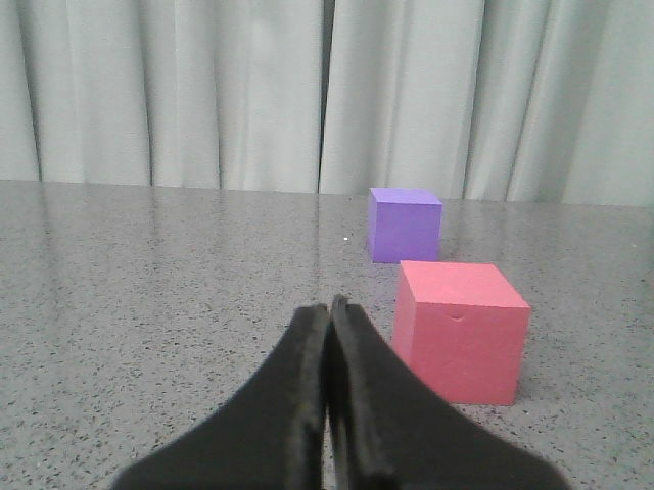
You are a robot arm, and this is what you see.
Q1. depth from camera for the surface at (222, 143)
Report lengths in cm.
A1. ~72.4 centimetres.

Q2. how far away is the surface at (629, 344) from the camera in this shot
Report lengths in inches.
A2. ~13.7 inches.

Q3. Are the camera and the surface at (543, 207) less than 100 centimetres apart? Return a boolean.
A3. True

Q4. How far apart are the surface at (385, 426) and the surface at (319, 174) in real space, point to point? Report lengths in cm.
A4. ~67.0 centimetres.

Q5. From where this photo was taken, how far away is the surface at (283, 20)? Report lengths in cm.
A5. ~66.4 centimetres.

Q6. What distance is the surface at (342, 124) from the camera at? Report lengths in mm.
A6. ~697 millimetres.

